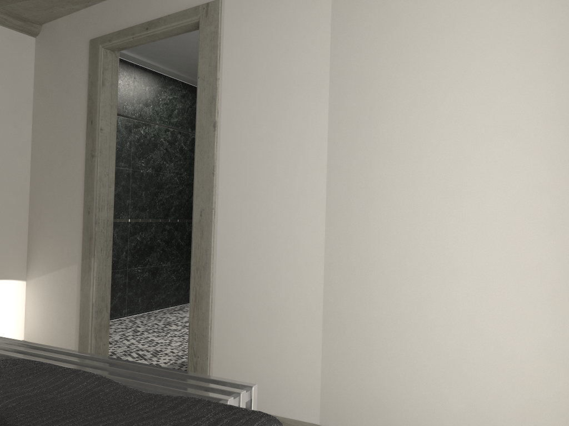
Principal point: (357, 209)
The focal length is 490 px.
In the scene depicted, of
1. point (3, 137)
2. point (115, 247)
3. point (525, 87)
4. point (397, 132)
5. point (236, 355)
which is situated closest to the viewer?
point (525, 87)

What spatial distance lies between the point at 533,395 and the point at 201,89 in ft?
8.42

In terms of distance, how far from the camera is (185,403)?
0.97 m

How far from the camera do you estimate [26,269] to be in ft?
14.1

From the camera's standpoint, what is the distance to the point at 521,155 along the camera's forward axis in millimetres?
2158

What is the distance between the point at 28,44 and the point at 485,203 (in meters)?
4.29

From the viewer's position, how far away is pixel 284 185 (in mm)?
2832

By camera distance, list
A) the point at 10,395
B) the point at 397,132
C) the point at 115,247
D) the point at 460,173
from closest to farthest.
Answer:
the point at 10,395 < the point at 460,173 < the point at 397,132 < the point at 115,247

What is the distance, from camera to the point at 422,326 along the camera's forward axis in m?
2.39

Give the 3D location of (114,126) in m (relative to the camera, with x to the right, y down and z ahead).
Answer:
(-1.93, -0.66, 3.86)

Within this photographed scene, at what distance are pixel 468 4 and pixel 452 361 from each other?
170 cm

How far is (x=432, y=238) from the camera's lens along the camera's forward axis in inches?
93.6

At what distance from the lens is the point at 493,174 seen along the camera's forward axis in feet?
7.29

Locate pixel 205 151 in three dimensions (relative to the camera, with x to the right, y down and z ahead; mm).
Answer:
(-960, -365, 3067)

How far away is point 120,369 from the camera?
6.13 feet

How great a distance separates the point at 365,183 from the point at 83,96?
2.70 meters

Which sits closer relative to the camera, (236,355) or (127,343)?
(236,355)

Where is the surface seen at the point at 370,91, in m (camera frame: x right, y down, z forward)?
(0.07, -0.63, 2.59)

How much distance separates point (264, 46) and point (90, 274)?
2.26 m

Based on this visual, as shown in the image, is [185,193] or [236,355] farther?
[185,193]

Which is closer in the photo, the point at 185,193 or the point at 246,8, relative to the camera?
the point at 246,8

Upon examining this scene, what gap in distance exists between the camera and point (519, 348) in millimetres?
2139

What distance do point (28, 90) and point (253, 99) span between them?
106 inches
